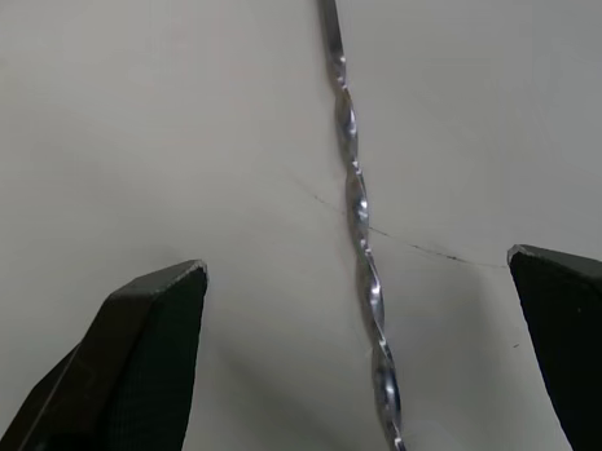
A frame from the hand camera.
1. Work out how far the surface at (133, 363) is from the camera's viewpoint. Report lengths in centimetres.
6.5 centimeters
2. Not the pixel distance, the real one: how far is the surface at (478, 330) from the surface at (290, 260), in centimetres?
4.3 centimeters
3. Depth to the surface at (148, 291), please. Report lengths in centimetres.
7.7 centimeters
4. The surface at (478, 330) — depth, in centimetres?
10.9 centimeters
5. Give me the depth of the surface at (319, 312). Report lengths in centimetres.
11.2 centimeters
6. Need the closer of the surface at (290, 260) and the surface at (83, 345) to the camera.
the surface at (83, 345)
